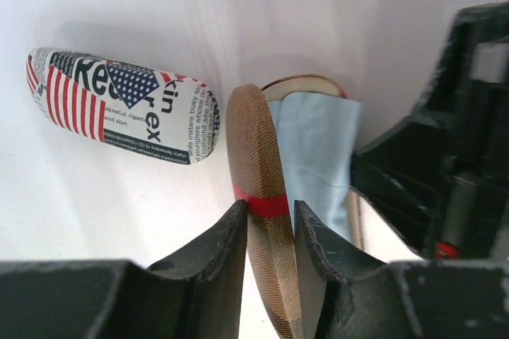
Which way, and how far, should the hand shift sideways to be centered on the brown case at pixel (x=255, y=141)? Left by 0.6 cm.
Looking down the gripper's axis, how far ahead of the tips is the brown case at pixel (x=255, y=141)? 1.7 cm.
